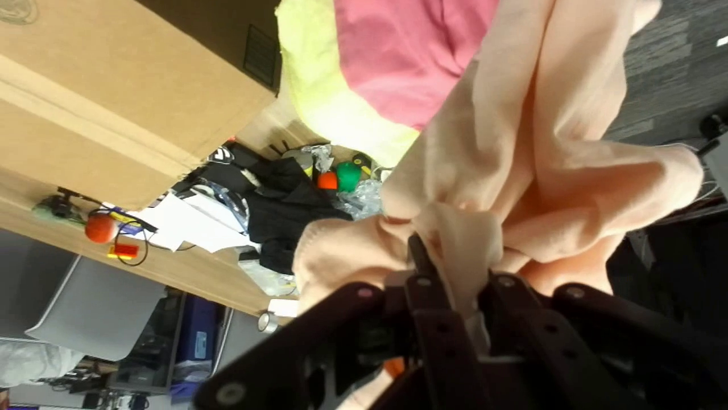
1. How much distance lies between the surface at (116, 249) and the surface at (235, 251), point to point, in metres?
0.35 m
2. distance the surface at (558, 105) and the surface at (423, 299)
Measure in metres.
0.09 m
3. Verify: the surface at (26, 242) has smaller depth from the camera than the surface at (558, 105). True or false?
False
